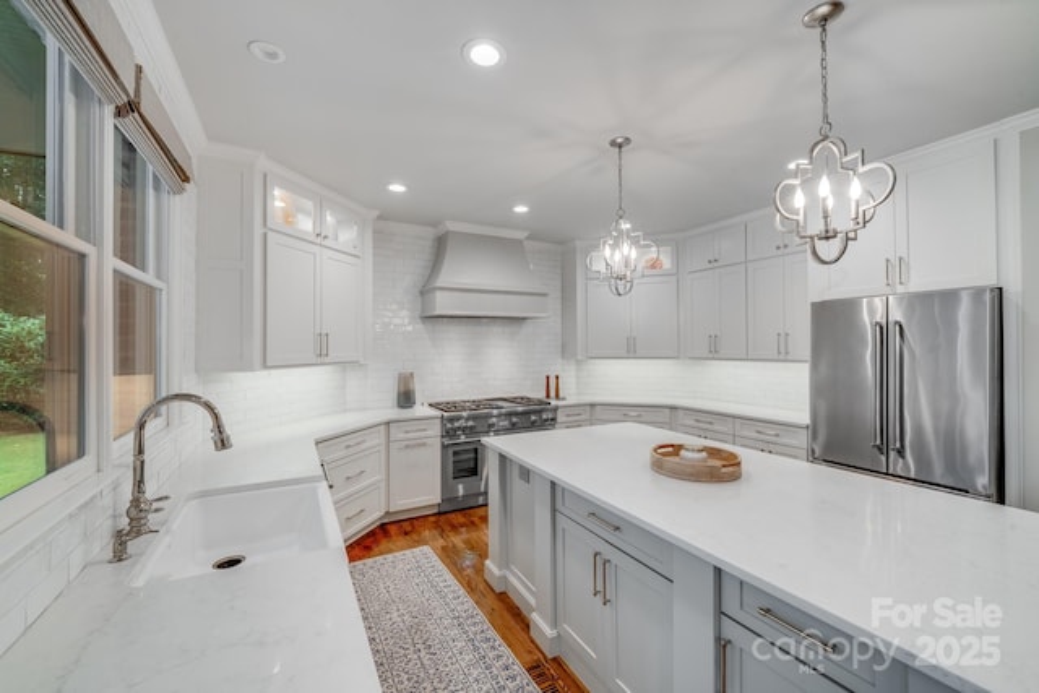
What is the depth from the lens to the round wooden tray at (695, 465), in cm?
172.7
